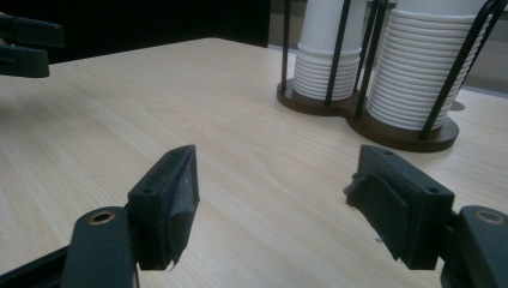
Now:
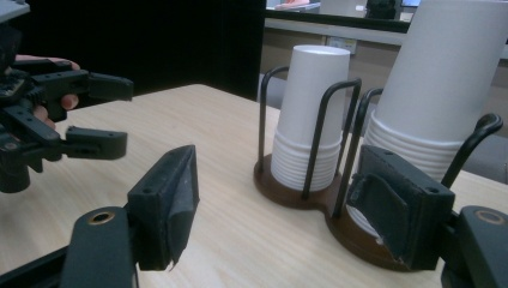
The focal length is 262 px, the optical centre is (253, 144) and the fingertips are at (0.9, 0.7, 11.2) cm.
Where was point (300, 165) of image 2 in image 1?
[322, 72]
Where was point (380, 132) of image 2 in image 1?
[401, 19]
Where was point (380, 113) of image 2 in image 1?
[401, 4]
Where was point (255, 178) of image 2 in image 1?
[279, 94]
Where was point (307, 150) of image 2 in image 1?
[329, 56]
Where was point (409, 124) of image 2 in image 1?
[429, 2]
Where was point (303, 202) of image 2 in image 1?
[326, 107]
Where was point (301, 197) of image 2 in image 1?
[324, 104]
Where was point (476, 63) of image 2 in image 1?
out of view
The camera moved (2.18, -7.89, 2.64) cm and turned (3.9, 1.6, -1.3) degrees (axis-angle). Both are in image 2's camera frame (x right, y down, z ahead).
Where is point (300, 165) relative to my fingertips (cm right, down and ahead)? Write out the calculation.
Same point in image 1: (322, 72)
Lens distortion: small
With the camera's turn undone = (322, 72) rotated by (-3.9, -1.6, 1.3) degrees = (315, 93)
Shift in y = 93 - 165 = -72 px
Pixels from centre = 93 - 144 = -51 px
Depth = (focal length * move down - pixels from centre * move ahead) / shift = (262 * (-7.89) - (-51) * 2.64) / (-72) = (-2067.18 - (-134.64)) / (-72) = -1932.54 / (-72) = 26.8 cm
Right of the camera = (x - centre x) * depth / focal length = (300 - 253) * 26.8 / 262 = 4.8 cm
Down from the camera = (y - centre y) * depth / focal length = (165 - 144) * 26.8 / 262 = 2.1 cm
Offset = (right, down, depth) - fingertips = (4.8, 2.1, 26.8) - (0.9, 0.7, 11.2) = (3.9, 1.4, 15.6) cm
Would the fingertips close on that exact spot? no
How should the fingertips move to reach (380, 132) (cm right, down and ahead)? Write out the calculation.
Same point in image 1: (401, 19)
Lens distortion: small
With the camera's turn undone = (401, 19) rotated by (-3.9, -1.6, 1.3) degrees = (390, 45)
Shift in y = 45 - 132 = -87 px
Pixels from centre = 45 - 144 = -99 px
Depth = (focal length * move down - pixels from centre * move ahead) / shift = (262 * (-7.89) - (-99) * 2.64) / (-87) = (-2067.18 - (-261.36)) / (-87) = -1805.82 / (-87) = 20.8 cm
Right of the camera = (x - centre x) * depth / focal length = (380 - 253) * 20.8 / 262 = 10.1 cm
Down from the camera = (y - centre y) * depth / focal length = (132 - 144) * 20.8 / 262 = -1.0 cm
Offset = (right, down, depth) - fingertips = (10.1, -1.0, 20.8) - (0.9, 0.7, 11.2) = (9.2, -1.7, 9.6) cm
Would the fingertips close on that exact spot? no
